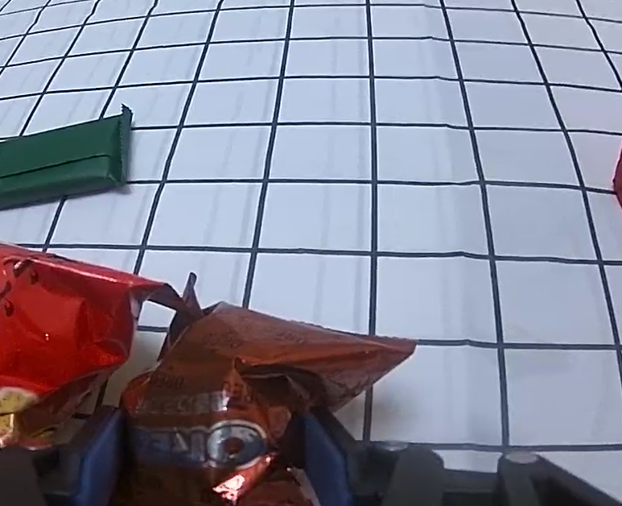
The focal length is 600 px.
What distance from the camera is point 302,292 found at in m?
0.227

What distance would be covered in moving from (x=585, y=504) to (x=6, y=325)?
0.153 m

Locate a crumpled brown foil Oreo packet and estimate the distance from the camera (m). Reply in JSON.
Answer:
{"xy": [228, 416], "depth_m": 0.123}

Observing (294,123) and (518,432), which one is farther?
(294,123)

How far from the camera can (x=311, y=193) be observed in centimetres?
25.8

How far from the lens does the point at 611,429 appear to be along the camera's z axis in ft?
0.605

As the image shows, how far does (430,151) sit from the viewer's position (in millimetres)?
269

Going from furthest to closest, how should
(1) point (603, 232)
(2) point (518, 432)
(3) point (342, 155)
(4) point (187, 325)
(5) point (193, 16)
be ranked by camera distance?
(5) point (193, 16) → (3) point (342, 155) → (1) point (603, 232) → (2) point (518, 432) → (4) point (187, 325)

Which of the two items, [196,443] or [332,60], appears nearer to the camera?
[196,443]

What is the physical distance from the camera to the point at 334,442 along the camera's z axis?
4.38 inches

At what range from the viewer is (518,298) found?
0.219 m

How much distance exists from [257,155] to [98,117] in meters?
0.099

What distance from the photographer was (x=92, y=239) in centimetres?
25.0

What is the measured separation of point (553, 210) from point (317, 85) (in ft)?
0.444

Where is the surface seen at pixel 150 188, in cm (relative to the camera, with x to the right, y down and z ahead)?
(-7.3, -3.0, 26.6)

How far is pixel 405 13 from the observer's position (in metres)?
0.345

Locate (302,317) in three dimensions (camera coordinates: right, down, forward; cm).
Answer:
(-0.3, 2.4, 22.1)

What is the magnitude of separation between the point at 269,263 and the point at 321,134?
0.253 ft
